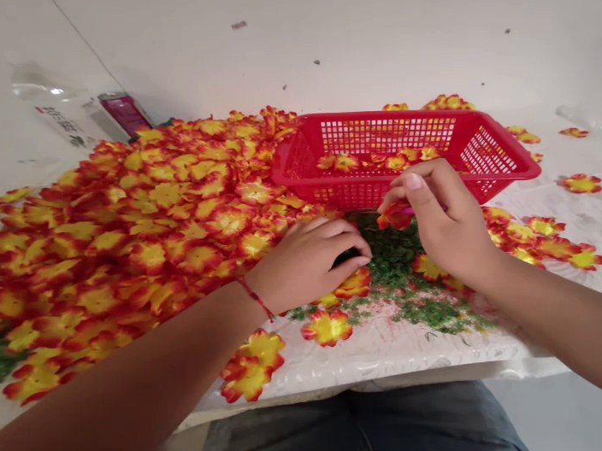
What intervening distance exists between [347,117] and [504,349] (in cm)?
51.1

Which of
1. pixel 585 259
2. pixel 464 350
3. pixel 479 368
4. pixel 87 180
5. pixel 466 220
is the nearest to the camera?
pixel 466 220

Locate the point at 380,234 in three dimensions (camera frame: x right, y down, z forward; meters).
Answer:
(0.111, 0.016, 0.354)

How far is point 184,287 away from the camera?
0.313m

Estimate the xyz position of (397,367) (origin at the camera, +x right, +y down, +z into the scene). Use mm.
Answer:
(96, 188, 246)

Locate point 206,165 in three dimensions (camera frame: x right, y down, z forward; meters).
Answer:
(-0.126, -0.111, 0.413)

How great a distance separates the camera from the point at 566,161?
427mm

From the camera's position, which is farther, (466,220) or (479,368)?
(479,368)

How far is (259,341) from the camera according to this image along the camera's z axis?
287 millimetres

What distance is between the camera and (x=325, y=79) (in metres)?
0.608

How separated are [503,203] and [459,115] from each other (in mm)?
222

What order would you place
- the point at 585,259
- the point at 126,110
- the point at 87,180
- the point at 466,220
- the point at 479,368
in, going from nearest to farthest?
the point at 466,220 → the point at 585,259 → the point at 479,368 → the point at 87,180 → the point at 126,110

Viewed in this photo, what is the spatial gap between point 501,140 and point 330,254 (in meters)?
0.341

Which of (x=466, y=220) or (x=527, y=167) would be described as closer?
(x=466, y=220)

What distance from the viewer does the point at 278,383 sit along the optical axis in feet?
0.844

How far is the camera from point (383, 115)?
476 millimetres

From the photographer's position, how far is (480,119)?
409 mm

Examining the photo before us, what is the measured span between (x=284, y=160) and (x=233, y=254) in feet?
0.605

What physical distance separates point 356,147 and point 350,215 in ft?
0.884

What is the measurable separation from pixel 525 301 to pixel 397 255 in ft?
0.481

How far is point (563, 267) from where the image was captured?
27.8cm

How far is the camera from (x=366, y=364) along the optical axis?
25.0cm

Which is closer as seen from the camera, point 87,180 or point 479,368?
point 479,368
